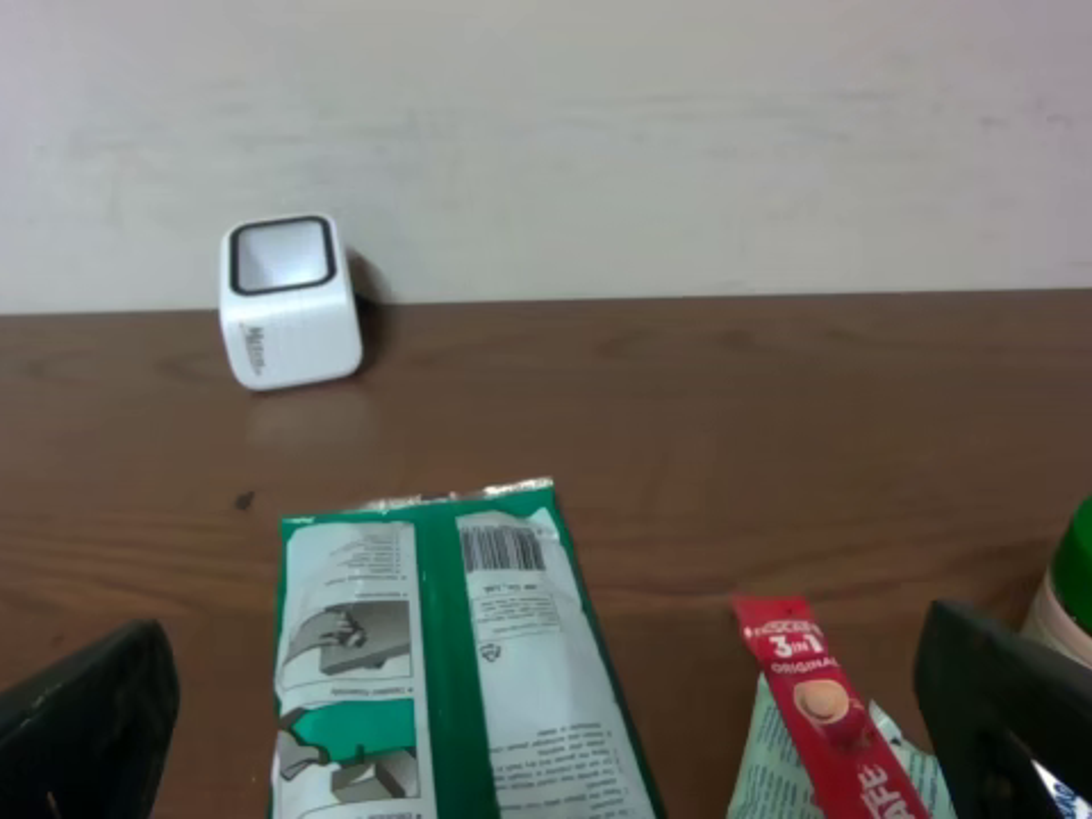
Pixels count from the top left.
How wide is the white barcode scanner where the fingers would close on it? 8.5 centimeters.
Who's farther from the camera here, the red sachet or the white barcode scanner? The white barcode scanner.
